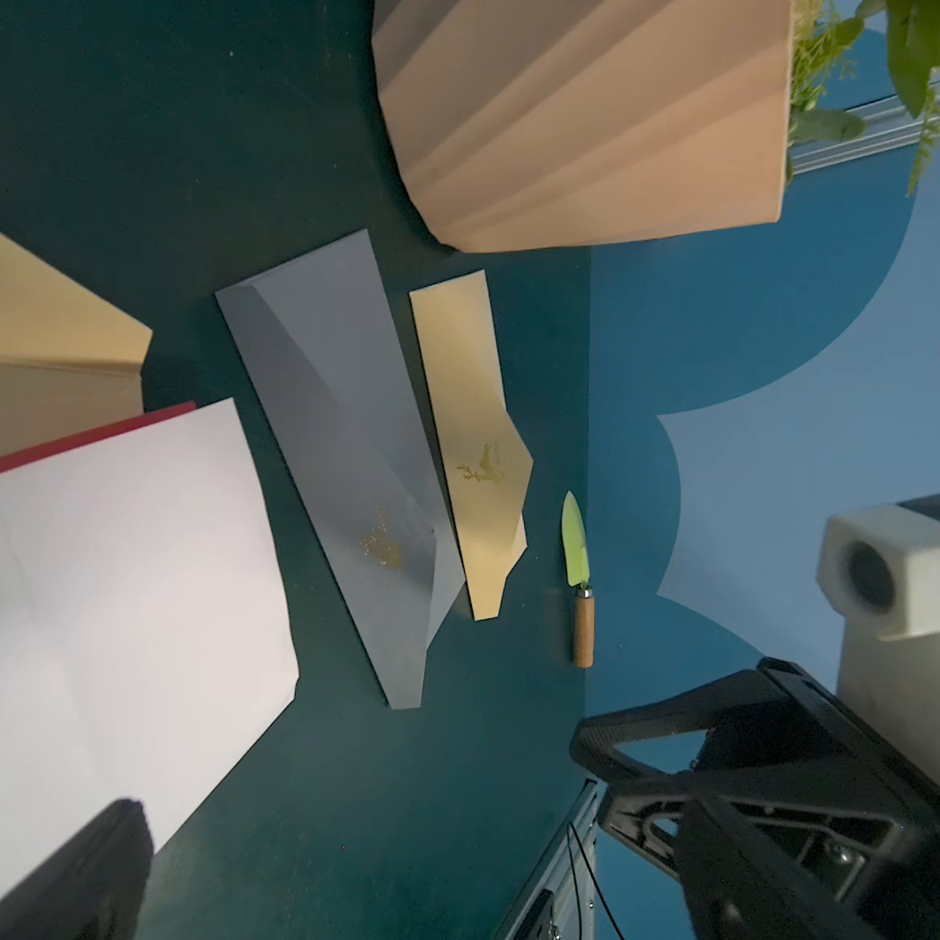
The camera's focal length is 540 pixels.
Q: If the grey envelope seen at x=308, y=318 is pushed straight away from the yellow envelope seen at x=484, y=451, which way does the grey envelope seen at x=308, y=318 slide in the image, right or left?
A: left
Q: In a mirror-image copy of the picture, is the grey envelope seen at x=308, y=318 farther left than the yellow envelope seen at x=484, y=451?
A: no
